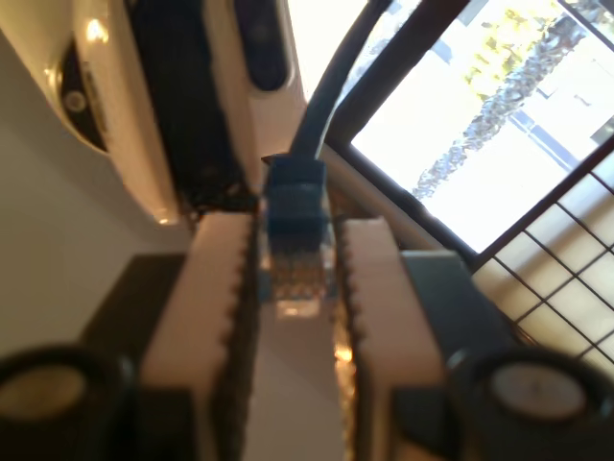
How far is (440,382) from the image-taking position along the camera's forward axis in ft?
0.247

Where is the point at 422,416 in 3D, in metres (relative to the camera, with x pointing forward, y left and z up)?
(0.071, -0.014, -0.022)

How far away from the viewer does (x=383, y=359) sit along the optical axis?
8.0 cm

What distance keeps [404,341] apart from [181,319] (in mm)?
33

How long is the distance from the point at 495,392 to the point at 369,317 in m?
0.022

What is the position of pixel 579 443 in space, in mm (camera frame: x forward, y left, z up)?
(65, -30, -23)

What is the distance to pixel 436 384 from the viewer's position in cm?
7.5

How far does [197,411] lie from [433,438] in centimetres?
2.8

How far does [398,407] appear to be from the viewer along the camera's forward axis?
0.072 m

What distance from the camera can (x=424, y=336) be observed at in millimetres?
84

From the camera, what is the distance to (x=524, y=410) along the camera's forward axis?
0.070 meters

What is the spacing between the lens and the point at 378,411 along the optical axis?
7.3 cm

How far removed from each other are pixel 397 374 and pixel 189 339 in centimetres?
2.9

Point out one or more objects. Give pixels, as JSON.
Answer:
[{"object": "translucent plug", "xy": [295, 260]}]

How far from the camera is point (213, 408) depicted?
0.237 ft
